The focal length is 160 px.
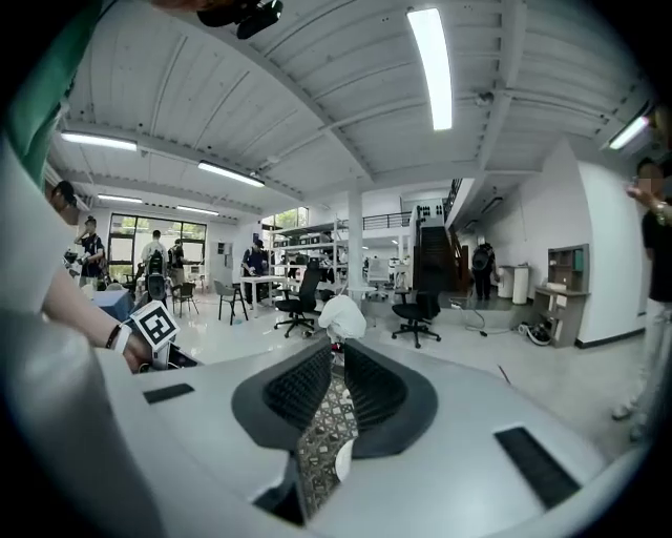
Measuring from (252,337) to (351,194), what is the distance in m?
3.201

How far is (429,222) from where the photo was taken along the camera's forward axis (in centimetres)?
841.9

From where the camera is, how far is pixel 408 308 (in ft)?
6.828

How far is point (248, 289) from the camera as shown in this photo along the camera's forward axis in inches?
131.12

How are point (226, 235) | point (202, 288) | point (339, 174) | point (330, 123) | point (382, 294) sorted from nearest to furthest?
point (330, 123), point (339, 174), point (382, 294), point (202, 288), point (226, 235)

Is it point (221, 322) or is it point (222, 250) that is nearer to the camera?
point (221, 322)

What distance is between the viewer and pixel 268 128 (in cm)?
168.8

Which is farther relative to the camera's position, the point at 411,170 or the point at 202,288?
the point at 202,288

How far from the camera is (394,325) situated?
2.551 metres

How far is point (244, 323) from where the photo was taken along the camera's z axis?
8.365 ft

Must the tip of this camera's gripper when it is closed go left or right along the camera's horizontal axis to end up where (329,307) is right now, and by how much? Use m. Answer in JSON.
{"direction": "left", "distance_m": 0.118}

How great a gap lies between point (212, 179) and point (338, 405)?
14.307 ft

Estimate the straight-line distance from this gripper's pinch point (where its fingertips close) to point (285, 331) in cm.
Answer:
255.7

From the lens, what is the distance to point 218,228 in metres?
5.232

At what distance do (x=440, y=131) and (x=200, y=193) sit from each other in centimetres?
545.1

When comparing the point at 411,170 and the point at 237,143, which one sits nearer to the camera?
the point at 237,143

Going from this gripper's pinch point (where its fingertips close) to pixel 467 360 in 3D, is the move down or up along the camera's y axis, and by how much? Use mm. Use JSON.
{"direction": "down", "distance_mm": 1034}

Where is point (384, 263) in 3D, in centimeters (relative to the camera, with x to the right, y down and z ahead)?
(99.6, -0.2, 339.6)

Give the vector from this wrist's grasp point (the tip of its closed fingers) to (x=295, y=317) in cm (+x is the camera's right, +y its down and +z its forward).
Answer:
(-69.7, 82.7, 232.8)

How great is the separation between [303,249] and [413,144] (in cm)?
293.9

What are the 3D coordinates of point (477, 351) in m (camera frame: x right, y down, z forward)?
(1.695, 1.086, 1.434)

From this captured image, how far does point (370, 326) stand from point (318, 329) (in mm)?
863

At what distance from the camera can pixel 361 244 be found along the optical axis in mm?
3242

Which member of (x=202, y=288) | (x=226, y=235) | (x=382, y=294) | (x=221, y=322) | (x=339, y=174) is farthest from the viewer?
(x=226, y=235)

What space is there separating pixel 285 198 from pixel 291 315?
336.7 centimetres

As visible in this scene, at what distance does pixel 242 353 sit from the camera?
5.215 feet

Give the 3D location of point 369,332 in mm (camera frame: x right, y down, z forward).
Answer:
(461, 1074, 2323)
